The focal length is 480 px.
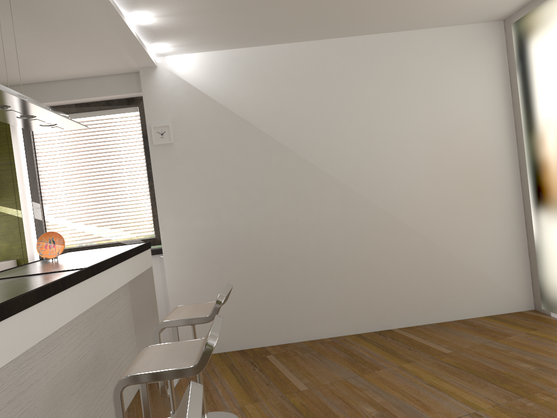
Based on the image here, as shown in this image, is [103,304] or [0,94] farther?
[103,304]

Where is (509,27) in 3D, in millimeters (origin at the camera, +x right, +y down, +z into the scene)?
(2134, -1676, 4463)

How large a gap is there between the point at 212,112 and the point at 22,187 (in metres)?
1.92

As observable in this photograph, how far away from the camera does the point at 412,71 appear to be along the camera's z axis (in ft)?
14.8

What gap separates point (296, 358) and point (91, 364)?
5.82ft

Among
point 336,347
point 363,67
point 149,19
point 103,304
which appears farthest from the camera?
point 363,67

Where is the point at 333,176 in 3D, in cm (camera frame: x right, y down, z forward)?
(51, -30, 448)

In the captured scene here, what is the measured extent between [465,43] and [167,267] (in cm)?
346

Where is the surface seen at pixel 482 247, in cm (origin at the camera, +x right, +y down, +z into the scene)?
(193, 37, 457)

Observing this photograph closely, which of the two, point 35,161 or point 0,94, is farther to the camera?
point 35,161

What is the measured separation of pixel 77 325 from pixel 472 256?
138 inches

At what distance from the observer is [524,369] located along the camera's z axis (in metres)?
3.29

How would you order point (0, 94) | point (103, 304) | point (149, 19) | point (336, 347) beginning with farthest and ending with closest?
1. point (336, 347)
2. point (149, 19)
3. point (103, 304)
4. point (0, 94)

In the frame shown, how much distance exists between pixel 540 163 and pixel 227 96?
9.27 feet

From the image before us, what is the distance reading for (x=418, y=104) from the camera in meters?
4.51

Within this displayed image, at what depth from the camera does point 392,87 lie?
14.7 feet

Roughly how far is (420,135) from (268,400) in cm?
272

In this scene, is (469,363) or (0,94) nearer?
(0,94)

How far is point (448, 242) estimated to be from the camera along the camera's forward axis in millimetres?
4558

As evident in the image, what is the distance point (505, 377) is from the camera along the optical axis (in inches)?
126

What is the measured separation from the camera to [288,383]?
3537mm

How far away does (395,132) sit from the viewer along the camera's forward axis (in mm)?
4507

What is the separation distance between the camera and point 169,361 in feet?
6.66
